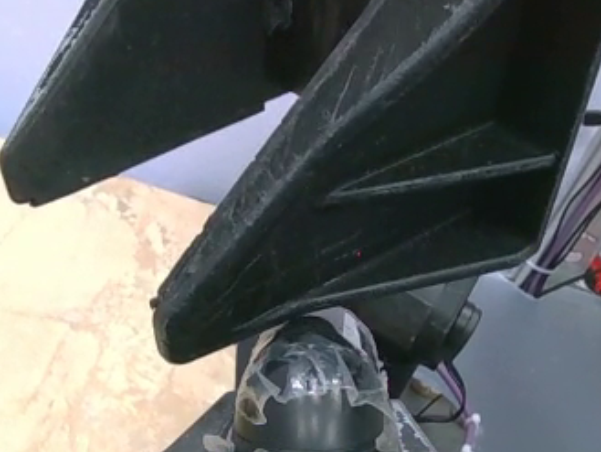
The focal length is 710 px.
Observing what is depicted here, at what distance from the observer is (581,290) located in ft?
2.776

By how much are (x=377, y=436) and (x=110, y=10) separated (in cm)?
9.7

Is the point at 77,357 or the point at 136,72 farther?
the point at 77,357

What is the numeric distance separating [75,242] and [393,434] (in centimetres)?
49.5

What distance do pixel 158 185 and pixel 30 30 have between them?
17.7 cm

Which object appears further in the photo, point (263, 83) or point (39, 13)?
point (39, 13)

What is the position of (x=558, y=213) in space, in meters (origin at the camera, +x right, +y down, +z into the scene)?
(0.279, -0.014, 0.758)

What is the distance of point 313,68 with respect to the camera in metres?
0.184

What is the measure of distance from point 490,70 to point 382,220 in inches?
1.30

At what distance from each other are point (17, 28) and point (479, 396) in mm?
513

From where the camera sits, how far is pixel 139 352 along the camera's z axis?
492 millimetres

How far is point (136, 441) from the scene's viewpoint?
424mm

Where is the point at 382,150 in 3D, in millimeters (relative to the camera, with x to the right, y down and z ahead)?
(14, -13, 122)

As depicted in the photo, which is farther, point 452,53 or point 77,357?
point 77,357

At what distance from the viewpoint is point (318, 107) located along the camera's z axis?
0.113 m

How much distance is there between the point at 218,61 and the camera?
0.171 meters

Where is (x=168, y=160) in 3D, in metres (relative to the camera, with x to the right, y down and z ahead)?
(-0.129, -0.063, 0.723)

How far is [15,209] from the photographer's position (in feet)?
1.895

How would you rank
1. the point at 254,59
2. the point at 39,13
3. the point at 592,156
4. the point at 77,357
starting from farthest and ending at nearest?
1. the point at 592,156
2. the point at 39,13
3. the point at 77,357
4. the point at 254,59

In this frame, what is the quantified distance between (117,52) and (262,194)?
0.192 ft

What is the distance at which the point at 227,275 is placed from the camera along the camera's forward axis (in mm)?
115

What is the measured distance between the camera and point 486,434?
0.540 meters

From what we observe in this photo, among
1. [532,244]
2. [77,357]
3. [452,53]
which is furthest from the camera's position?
[77,357]
